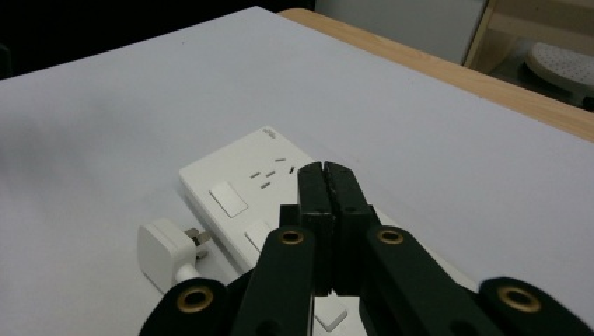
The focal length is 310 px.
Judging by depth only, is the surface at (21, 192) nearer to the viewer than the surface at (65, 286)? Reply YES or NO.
NO
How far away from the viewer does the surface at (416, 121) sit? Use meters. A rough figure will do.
0.30
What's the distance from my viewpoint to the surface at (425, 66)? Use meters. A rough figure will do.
0.42
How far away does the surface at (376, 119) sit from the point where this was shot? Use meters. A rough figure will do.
0.30
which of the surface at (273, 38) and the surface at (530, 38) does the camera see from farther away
surface at (530, 38)
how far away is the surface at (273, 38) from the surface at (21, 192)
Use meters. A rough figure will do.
0.34
